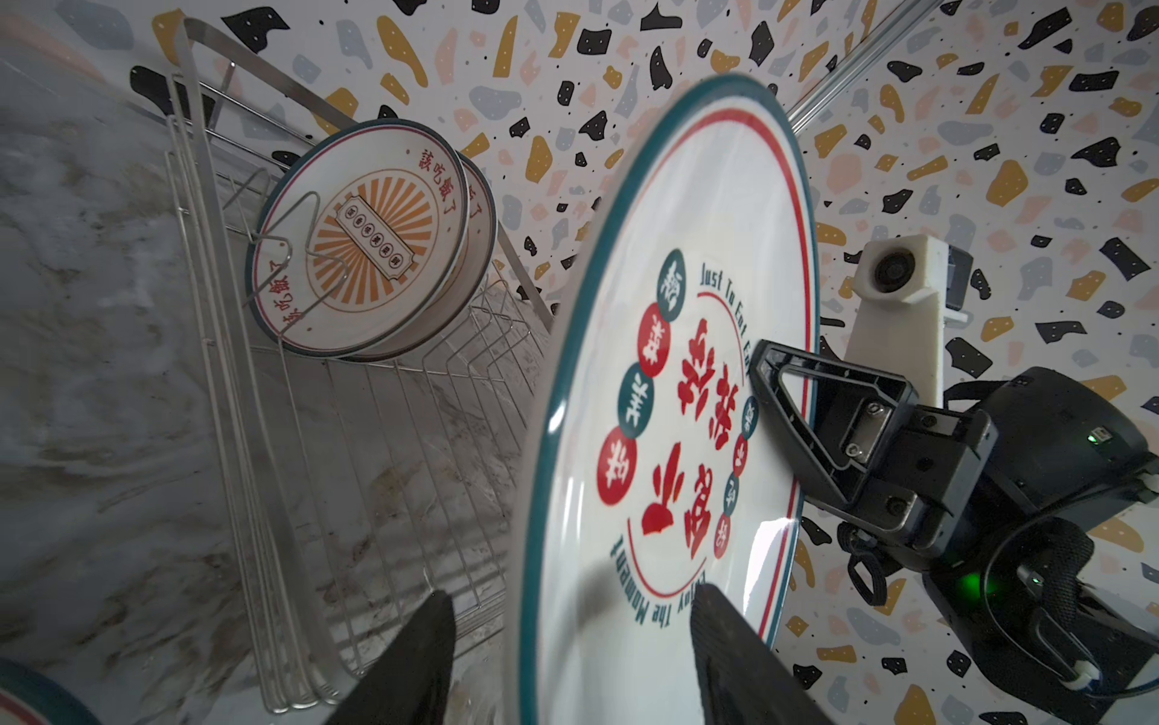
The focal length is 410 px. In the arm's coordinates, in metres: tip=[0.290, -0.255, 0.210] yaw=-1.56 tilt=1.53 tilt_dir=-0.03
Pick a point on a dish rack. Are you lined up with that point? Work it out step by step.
Dish rack: pixel (368, 457)
Where the gripper would land if lowered straight down: (573, 607)
Gap right in the picture ≈ -0.028 m
Gap up in the picture ≈ 0.180 m
Picture right, in the arm's axes = (cos(yaw), sin(yaw)) = (cos(-1.56), sin(-1.56)) = (0.011, -1.000)
Picture up, in the arm's axes = (-sin(yaw), cos(yaw)) = (1.000, 0.011)
Move = gap right × picture right + gap up × picture up = -0.028 × (0.011, -1.000) + 0.180 × (1.000, 0.011) = (0.180, 0.030) m
Goal = tip + move = (0.290, -0.255) + (0.180, 0.030) = (0.470, -0.225) m
Distance to move = √(0.180² + 0.030²) = 0.182 m
Lined up (within 0.02 m)? 0.182 ≥ 0.02, so no
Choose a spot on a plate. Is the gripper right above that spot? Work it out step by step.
Plate: pixel (380, 182)
Where the gripper would land if lowered straight down: (573, 607)
Gap right in the picture ≈ -0.138 m
Gap up in the picture ≈ 0.263 m
Picture right, in the arm's axes = (cos(yaw), sin(yaw)) = (cos(-1.56), sin(-1.56)) = (0.011, -1.000)
Picture up, in the arm's axes = (-sin(yaw), cos(yaw)) = (1.000, 0.011)
Move = gap right × picture right + gap up × picture up = -0.138 × (0.011, -1.000) + 0.263 × (1.000, 0.011) = (0.261, 0.141) m
Goal = tip + move = (0.290, -0.255) + (0.261, 0.141) = (0.551, -0.114) m
Distance to move = √(0.261² + 0.141²) = 0.297 m
Lined up (within 0.02 m)? 0.297 ≥ 0.02, so no
